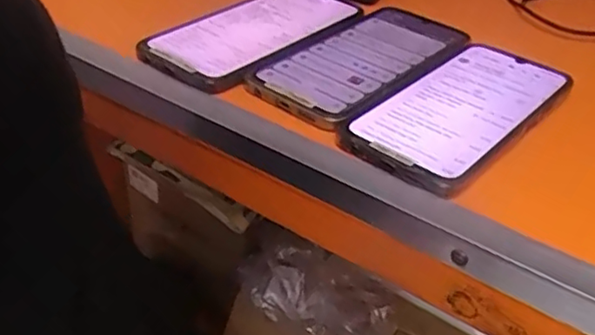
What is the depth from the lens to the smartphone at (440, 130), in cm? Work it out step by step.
Opposite edges: (338, 141), (571, 78)
Real size parallel to the image plane: about 15.1 cm
Size in pixels = sqrt((571 - 338)^2 + (141 - 78)^2) = 241 px
Focal length: about 600 px
Depth = focal length * real size / size in pixels = 600 * 15.1 / 241 = 37.6 cm
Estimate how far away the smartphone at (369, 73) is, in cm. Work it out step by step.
Opposite edges: (246, 88), (468, 36)
Real size parallel to the image plane: about 15.8 cm
Size in pixels = sqrt((468 - 246)^2 + (88 - 36)^2) = 228 px
Depth = focal length * real size / size in pixels = 600 * 15.8 / 228 = 41.6 cm
